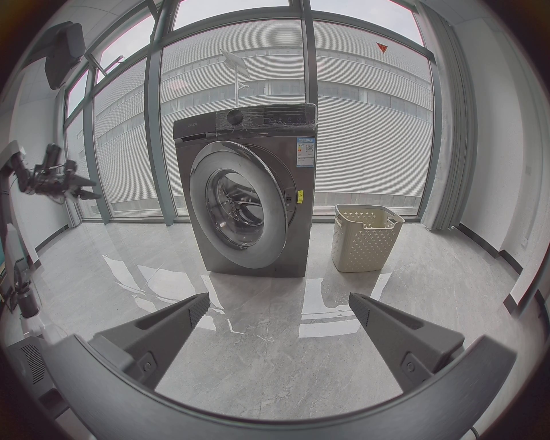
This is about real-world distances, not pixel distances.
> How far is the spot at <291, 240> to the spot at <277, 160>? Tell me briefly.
Roughly 359 millimeters.
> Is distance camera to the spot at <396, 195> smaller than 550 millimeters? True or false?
false
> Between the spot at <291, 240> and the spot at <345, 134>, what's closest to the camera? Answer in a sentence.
The spot at <291, 240> is nearer the lens.
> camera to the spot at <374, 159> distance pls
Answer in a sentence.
The camera is 1177 millimeters from the spot at <374, 159>.
